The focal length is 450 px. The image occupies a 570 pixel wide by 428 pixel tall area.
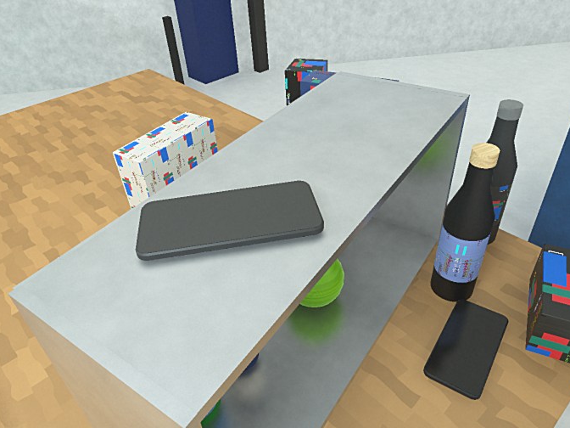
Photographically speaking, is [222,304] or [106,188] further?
[106,188]

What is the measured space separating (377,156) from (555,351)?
13.21 inches

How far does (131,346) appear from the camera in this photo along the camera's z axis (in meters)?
0.299

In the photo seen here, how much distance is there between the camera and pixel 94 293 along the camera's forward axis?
0.340 metres

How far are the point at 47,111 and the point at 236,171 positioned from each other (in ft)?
3.395

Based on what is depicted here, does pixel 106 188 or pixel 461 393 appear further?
pixel 106 188

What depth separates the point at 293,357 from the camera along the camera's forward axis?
0.567 meters

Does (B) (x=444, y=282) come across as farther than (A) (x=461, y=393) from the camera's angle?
Yes

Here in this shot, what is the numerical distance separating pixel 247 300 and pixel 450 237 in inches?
13.92

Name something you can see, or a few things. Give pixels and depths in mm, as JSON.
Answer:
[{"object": "phone", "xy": [227, 220], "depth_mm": 389}, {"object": "box", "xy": [567, 306], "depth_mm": 534}, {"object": "bottle", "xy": [466, 228], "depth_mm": 559}]

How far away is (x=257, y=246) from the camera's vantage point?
372mm

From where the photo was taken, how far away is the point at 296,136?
52.3 cm

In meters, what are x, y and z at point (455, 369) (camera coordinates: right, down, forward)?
(0.208, 0.190, 0.545)

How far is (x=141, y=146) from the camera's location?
62.2cm

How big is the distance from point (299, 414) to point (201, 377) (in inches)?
10.66

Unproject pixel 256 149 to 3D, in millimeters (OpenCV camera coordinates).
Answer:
(-32, -72, 502)

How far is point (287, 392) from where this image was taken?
530 millimetres

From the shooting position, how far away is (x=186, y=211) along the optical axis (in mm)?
404
